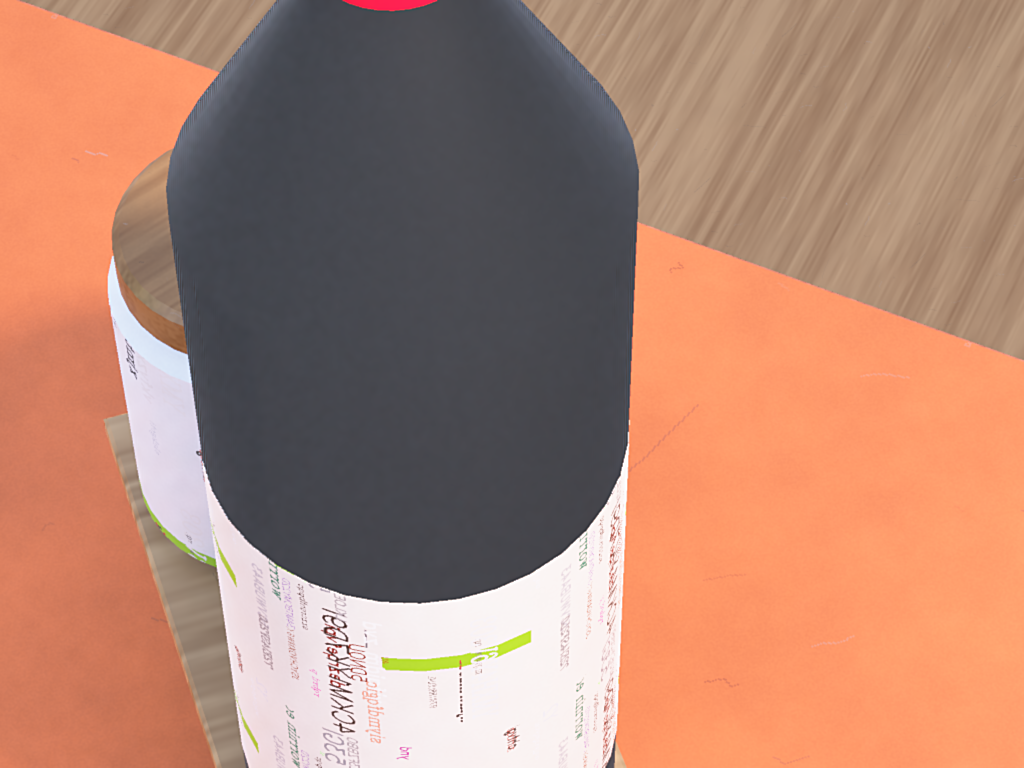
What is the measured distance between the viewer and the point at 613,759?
770 mm

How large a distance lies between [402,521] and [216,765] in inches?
7.84

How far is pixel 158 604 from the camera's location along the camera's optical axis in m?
0.91

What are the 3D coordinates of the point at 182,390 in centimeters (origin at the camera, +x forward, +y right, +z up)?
(77.1, -7.7, -0.2)

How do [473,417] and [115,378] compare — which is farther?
[115,378]

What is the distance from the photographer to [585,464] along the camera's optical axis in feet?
2.09

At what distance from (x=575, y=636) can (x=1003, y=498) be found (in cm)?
27.2

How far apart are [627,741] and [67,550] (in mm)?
167

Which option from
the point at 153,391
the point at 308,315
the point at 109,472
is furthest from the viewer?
the point at 109,472

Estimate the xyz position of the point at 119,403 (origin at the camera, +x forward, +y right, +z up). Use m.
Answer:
(0.947, -0.113, -0.006)

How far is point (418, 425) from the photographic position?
1.964ft

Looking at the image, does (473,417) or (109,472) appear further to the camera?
(109,472)

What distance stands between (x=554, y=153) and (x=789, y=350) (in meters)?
0.38

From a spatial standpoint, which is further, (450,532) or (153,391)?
(153,391)

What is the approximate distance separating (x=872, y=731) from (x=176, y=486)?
8.08 inches

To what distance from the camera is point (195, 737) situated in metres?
0.88

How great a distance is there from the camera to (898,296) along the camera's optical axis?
6.984ft

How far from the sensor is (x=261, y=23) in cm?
58.7

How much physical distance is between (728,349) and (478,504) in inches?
13.49

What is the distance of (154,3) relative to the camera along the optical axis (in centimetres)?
228.3

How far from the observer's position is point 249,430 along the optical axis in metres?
0.62

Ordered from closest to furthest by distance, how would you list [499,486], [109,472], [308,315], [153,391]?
[308,315]
[499,486]
[153,391]
[109,472]

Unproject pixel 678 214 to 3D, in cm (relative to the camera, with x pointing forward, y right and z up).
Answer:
(217.0, 11.0, 11.2)
